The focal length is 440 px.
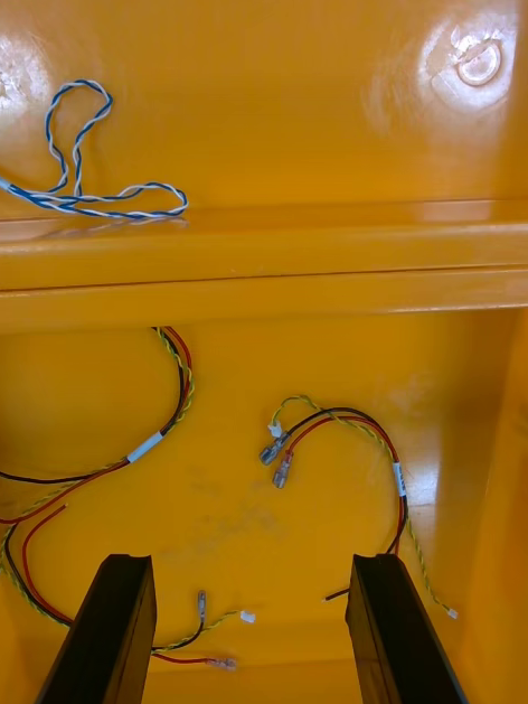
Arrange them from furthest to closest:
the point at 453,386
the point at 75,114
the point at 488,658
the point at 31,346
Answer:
the point at 488,658, the point at 453,386, the point at 31,346, the point at 75,114

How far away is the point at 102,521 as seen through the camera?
25.4cm

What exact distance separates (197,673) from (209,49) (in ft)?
1.204

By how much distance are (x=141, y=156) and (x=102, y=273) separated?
74mm

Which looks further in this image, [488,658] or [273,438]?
[488,658]

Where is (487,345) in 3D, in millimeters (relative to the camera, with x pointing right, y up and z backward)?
(118, 3, -235)

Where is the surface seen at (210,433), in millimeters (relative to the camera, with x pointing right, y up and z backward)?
(-29, -44, -239)

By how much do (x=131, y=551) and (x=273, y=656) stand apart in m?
0.132

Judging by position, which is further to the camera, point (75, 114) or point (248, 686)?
point (248, 686)

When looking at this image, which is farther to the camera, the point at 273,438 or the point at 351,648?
the point at 351,648

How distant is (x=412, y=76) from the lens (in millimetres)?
187

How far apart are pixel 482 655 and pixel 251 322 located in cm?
26.4

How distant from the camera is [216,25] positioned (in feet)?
0.573

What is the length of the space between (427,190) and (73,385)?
19.7 cm

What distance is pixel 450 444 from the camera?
0.832 feet

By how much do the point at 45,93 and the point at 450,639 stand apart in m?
0.400

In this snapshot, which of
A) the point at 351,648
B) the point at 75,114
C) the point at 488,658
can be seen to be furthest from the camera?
the point at 351,648

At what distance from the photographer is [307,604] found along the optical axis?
28.8 cm

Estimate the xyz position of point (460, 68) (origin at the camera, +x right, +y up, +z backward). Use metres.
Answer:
(0.083, 0.120, -0.188)

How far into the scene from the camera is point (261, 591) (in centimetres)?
28.1

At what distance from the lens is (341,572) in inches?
11.04

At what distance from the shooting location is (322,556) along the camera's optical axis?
27.5cm

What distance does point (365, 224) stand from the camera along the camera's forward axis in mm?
148
